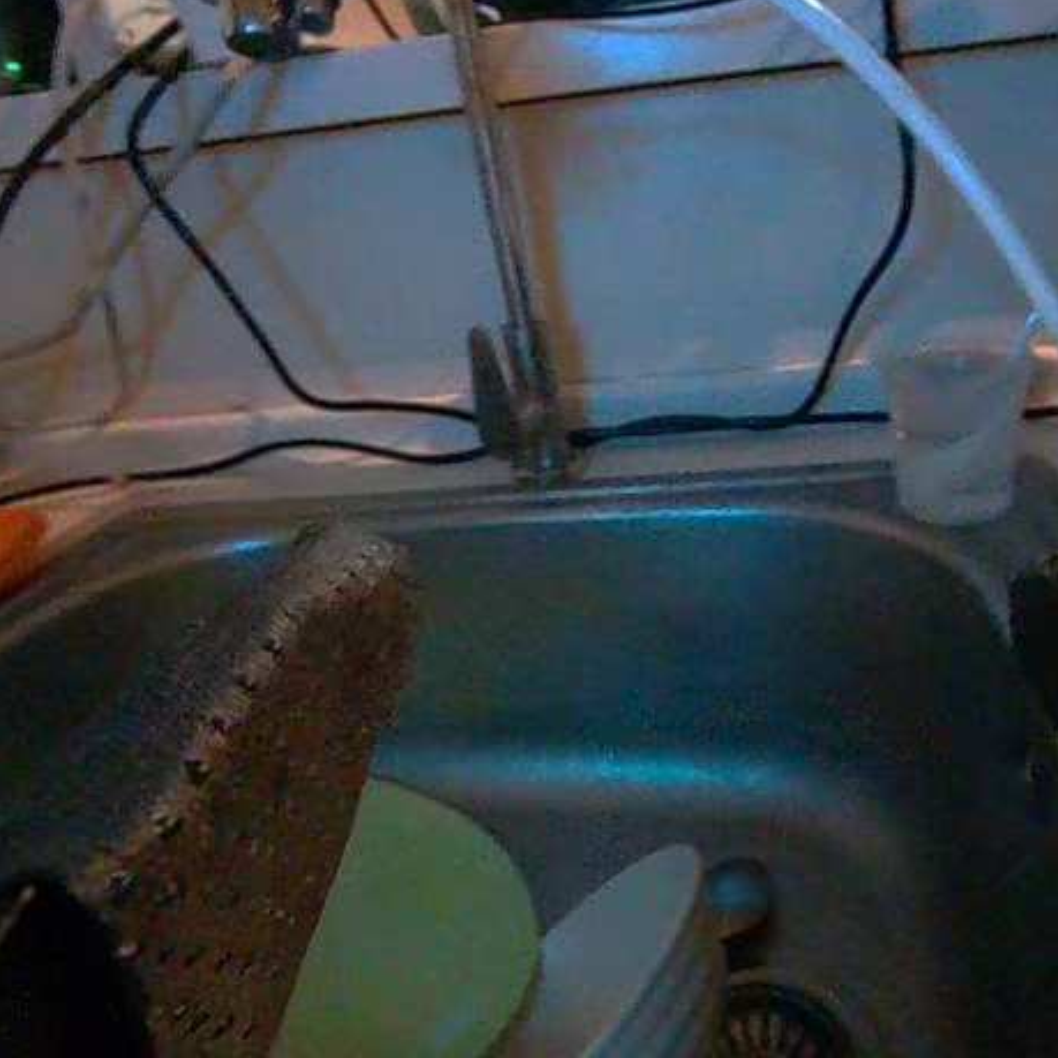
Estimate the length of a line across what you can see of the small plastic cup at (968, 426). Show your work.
Physical span: about 5.6 cm
Edge pixels: (895, 436), (1021, 419)
Span in pixels = sqrt((1021 - 895)^2 + (436 - 419)^2) = 127 px
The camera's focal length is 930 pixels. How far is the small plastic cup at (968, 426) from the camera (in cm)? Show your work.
Depth = focal length * physical span / span in pixels = 930 * 5.6 / 127 = 41.0 cm
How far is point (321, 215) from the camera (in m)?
0.518
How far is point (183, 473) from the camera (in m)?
0.599
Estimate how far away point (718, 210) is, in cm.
49.9
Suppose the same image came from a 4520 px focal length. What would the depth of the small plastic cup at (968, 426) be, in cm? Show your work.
Depth = focal length * physical span / span in pixels = 4520 * 5.6 / 127 = 199.3 cm
